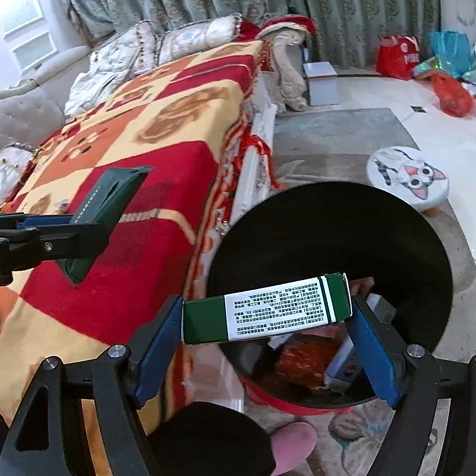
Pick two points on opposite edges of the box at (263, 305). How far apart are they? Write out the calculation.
Physical size: about 2.1 cm
Edges: (260, 288), (269, 336)
Apparent size = sqrt((269 - 260)^2 + (336 - 288)^2) = 49 px
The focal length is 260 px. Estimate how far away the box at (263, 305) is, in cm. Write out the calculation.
Distance from the camera = focal length * physical size / apparent size = 260 * 2.1 / 49 = 11.1 cm
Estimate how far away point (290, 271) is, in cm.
31.5
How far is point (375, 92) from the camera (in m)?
1.335
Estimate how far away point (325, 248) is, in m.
0.301
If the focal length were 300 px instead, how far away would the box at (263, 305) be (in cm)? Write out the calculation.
Distance from the camera = focal length * physical size / apparent size = 300 * 2.1 / 49 = 12.9 cm
